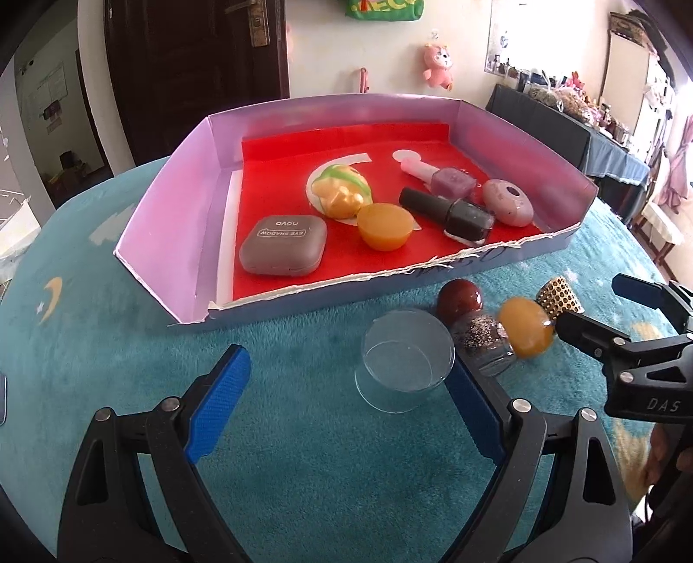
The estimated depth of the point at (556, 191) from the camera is 17.5 cm.
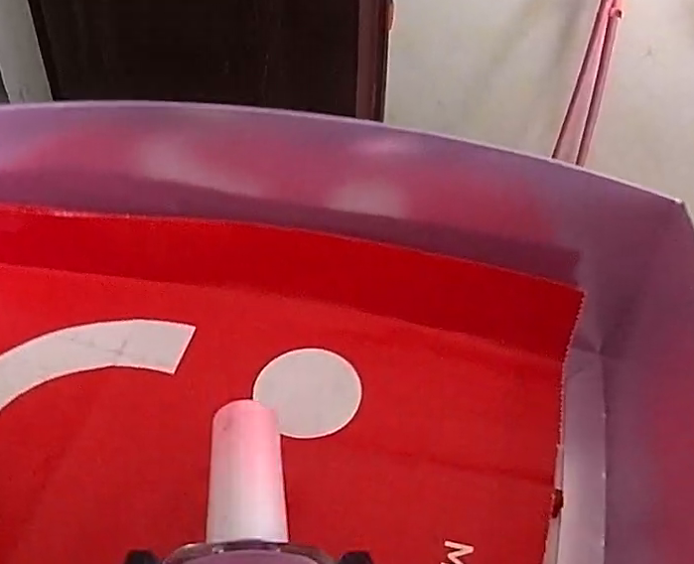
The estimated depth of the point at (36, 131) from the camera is 18.4 cm.
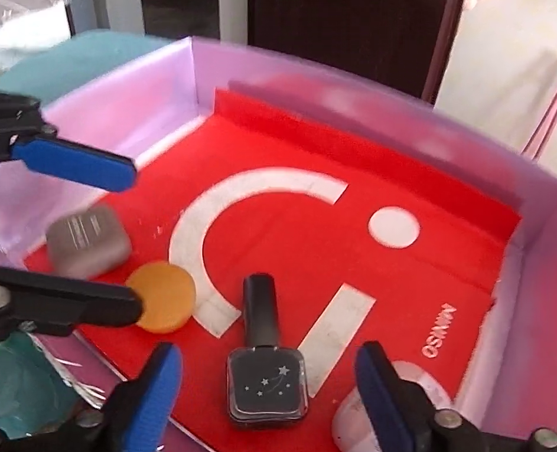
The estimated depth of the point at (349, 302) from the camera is 18.6 cm.
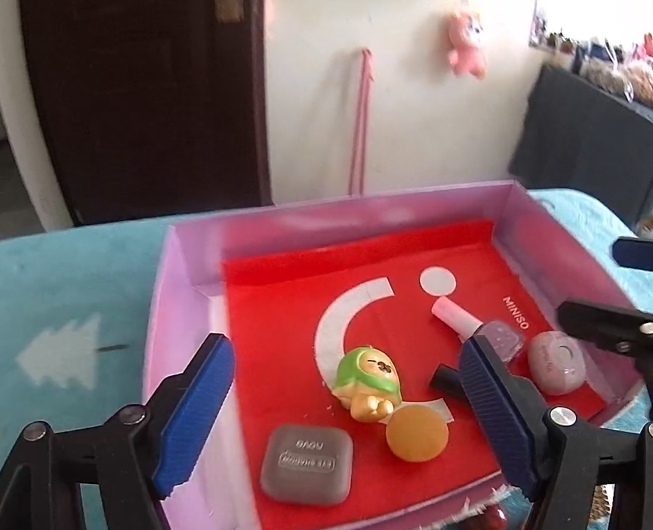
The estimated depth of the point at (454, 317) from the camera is 26.3 cm.
